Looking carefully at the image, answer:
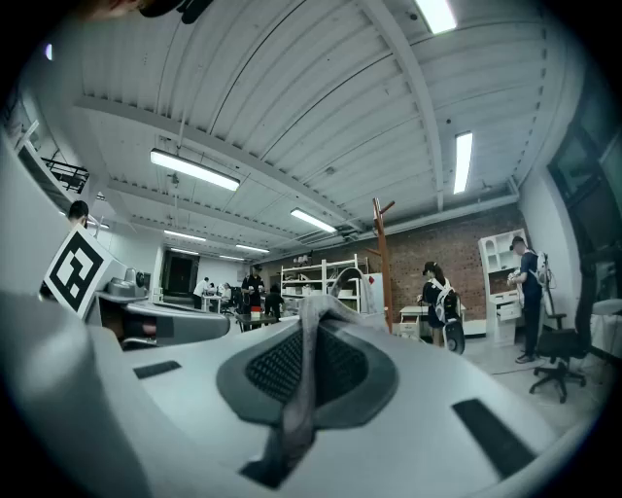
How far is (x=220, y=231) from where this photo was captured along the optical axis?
13.096 ft

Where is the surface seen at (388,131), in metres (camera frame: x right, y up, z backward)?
(0.835, 1.306, -1.268)

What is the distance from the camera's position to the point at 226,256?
16.145 ft

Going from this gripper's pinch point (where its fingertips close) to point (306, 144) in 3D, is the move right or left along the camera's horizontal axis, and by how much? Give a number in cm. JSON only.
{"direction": "left", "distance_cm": 6.9}

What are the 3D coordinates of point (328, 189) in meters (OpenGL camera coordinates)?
(0.267, 1.010, -2.355)

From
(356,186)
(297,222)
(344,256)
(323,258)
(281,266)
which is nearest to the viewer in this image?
(356,186)

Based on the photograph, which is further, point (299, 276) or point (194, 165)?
point (299, 276)

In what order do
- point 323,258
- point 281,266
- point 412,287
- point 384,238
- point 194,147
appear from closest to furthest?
1. point 384,238
2. point 194,147
3. point 412,287
4. point 323,258
5. point 281,266

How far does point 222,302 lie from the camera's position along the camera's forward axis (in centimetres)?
470.8

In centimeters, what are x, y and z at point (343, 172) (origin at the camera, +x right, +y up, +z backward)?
(44.3, 111.5, -197.1)

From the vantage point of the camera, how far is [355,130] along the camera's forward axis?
1313mm

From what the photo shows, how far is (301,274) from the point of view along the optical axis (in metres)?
4.370

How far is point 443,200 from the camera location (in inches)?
91.81

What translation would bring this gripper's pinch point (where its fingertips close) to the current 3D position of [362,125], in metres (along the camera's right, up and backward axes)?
(0.535, 1.359, -1.135)

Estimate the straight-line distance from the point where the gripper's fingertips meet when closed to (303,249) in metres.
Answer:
4.726

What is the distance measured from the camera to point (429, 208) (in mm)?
2756

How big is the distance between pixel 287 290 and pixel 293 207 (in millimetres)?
2636

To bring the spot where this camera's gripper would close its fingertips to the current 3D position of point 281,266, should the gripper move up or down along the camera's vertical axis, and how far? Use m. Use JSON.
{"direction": "down", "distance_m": 0.587}

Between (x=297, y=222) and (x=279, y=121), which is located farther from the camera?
(x=297, y=222)

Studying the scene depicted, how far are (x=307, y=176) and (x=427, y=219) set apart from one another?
2.481 meters

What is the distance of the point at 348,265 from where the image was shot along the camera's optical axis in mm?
3624

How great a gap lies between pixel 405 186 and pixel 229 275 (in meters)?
6.437

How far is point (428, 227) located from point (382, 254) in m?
3.114

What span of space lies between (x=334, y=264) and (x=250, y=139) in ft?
9.935

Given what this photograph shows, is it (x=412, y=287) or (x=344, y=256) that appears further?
(x=344, y=256)

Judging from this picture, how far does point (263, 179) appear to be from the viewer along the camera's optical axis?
2.044 m

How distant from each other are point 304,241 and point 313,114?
338.9cm
